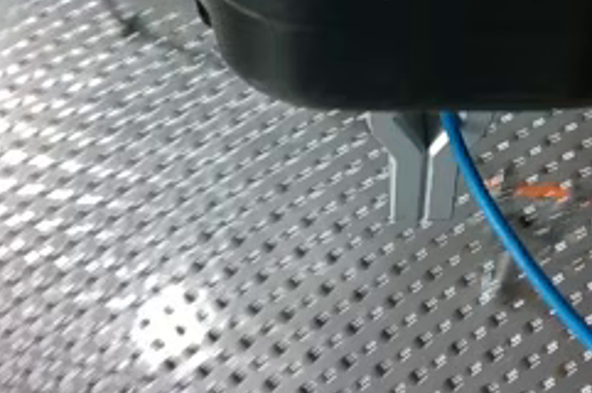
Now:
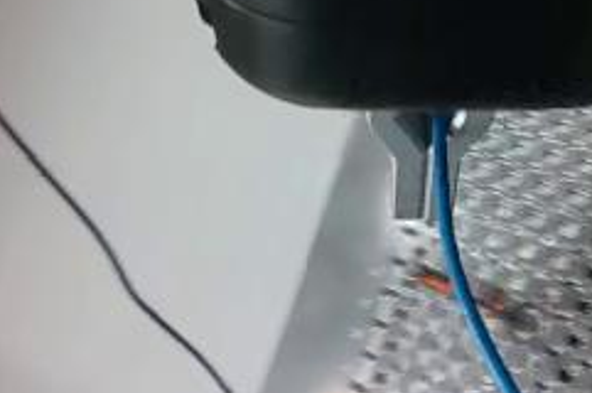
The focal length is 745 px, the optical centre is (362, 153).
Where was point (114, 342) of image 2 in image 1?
out of view
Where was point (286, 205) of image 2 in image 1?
out of view
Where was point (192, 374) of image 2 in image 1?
out of view
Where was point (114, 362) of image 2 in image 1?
out of view
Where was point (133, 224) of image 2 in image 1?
out of view
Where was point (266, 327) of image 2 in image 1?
out of view
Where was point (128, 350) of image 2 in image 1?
out of view
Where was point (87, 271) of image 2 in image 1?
out of view
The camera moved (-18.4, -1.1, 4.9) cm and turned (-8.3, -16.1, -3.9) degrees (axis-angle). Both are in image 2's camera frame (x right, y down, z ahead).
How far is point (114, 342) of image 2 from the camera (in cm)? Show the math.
Same point in image 1: out of view, so can't triangulate
Depth by eye ≈ 52.4 cm
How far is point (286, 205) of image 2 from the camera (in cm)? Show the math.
Same point in image 1: out of view, so can't triangulate
Depth by eye ≈ 50.5 cm
